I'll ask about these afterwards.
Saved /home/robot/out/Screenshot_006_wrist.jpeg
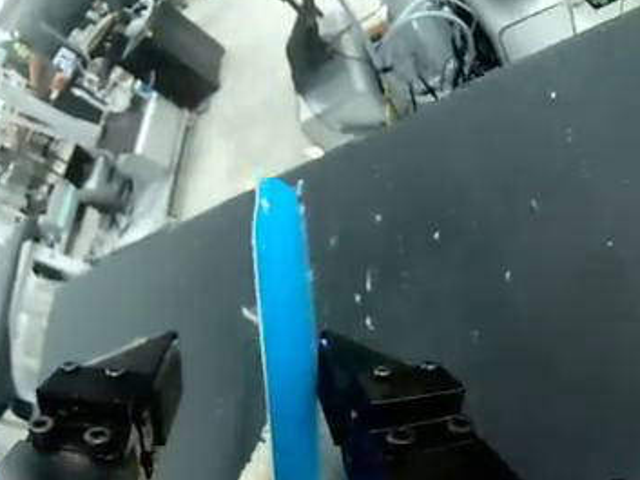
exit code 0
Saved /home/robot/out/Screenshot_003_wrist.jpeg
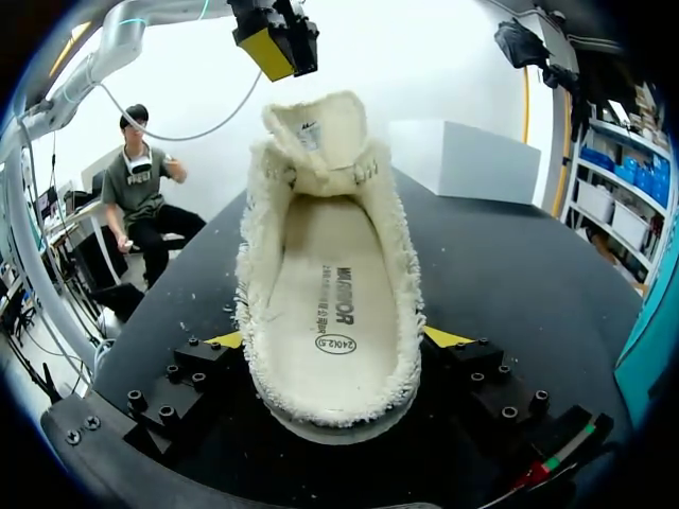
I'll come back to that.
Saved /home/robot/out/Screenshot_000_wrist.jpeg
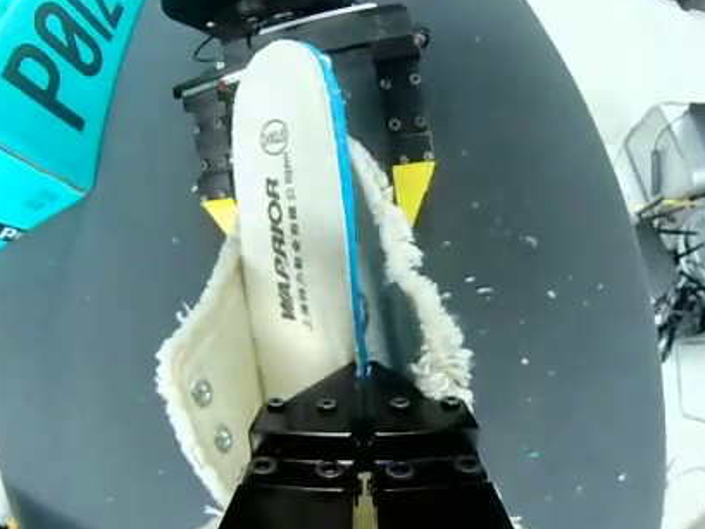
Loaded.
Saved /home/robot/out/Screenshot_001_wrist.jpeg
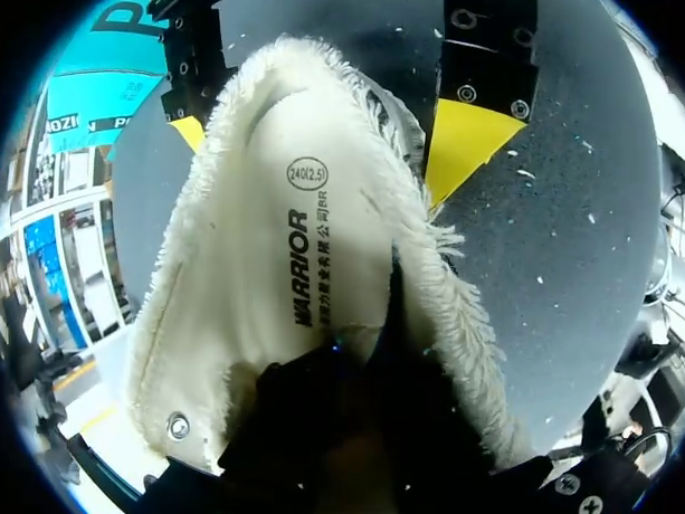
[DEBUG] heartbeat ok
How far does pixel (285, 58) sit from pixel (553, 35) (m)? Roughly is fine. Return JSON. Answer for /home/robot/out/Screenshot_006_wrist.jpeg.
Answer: {"answer_m": 1.31}
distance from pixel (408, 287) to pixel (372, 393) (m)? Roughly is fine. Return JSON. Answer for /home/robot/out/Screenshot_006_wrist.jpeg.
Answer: {"answer_m": 0.12}
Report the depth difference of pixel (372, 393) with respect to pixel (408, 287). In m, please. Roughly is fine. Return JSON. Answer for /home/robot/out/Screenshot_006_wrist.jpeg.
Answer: {"answer_m": -0.11}
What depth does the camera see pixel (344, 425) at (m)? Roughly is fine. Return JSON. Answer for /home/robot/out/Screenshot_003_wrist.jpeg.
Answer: {"answer_m": 0.06}
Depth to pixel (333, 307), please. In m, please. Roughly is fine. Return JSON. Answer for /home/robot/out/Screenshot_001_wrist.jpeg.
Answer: {"answer_m": 0.09}
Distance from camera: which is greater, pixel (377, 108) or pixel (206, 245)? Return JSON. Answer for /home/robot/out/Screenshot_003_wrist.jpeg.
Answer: {"answer": "pixel (377, 108)"}
